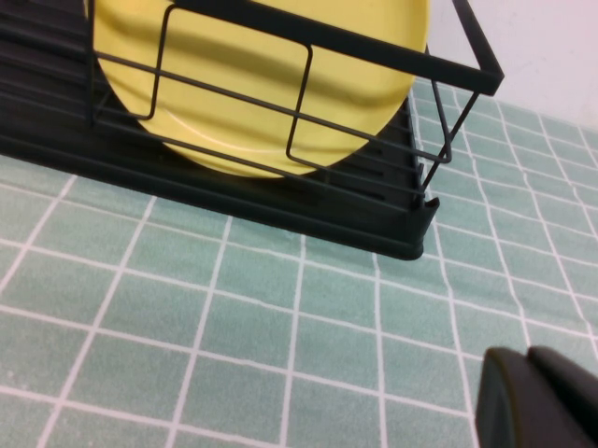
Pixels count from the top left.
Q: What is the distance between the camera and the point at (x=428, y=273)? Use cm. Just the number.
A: 38.3
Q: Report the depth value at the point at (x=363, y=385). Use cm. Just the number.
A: 30.2
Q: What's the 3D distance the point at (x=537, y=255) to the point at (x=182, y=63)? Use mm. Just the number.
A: 297
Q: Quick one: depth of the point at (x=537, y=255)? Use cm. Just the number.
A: 43.7
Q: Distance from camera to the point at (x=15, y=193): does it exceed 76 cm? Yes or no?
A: No.
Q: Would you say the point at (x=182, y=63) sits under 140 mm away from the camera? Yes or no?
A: No.
